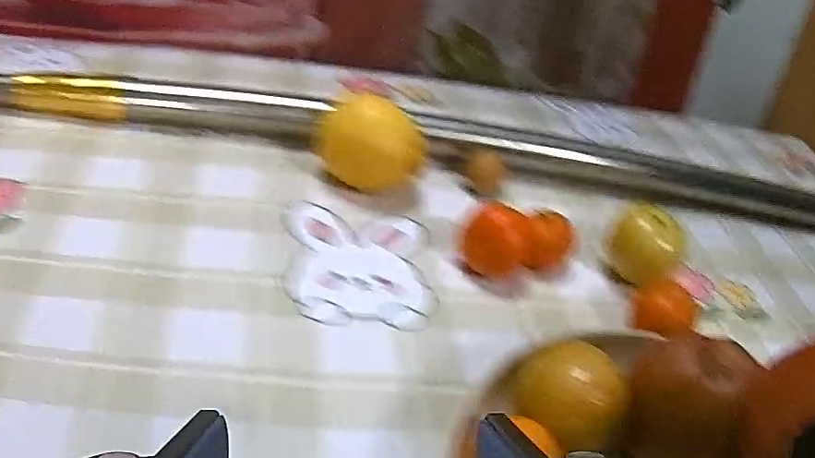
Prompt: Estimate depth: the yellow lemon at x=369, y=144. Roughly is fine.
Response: 37cm

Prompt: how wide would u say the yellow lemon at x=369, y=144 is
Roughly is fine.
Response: 6cm

